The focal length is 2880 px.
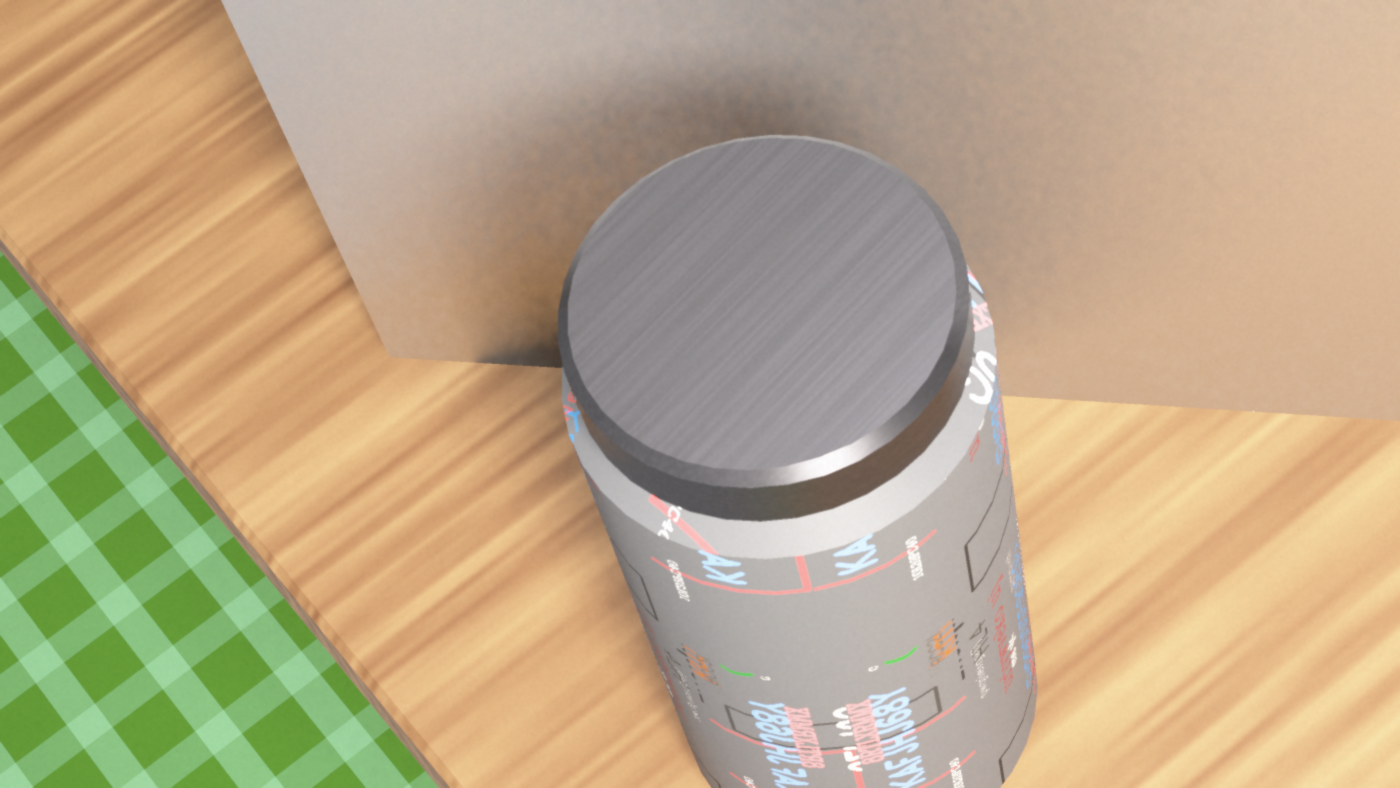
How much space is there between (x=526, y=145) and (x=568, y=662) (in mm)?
111

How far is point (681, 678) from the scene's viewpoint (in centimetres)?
51.6

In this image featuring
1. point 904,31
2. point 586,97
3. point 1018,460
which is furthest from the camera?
point 1018,460

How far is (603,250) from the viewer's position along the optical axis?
0.462 m

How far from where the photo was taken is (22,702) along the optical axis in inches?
62.81

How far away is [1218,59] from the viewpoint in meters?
0.501

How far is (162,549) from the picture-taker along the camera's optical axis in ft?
5.355

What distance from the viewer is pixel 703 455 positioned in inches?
17.30

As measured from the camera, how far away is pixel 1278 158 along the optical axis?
1.716 feet

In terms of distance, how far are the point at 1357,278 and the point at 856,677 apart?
13.7cm

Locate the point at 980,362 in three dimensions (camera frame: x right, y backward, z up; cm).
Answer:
(4.5, -46.1, 0.5)

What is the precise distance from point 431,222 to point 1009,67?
137 mm

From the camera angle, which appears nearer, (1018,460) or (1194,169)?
(1194,169)

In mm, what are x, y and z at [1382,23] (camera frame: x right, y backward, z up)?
(115, -485, 62)

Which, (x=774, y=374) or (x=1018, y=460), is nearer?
(x=774, y=374)

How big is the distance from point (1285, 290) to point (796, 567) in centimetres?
15.3

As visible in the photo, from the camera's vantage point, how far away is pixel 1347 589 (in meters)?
0.578

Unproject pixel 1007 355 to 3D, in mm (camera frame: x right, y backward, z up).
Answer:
(64, -598, 8)

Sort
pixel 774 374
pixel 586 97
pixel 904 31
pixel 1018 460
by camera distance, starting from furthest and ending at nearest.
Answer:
pixel 1018 460, pixel 586 97, pixel 904 31, pixel 774 374

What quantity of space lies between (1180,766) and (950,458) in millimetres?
138

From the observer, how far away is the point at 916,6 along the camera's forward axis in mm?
501
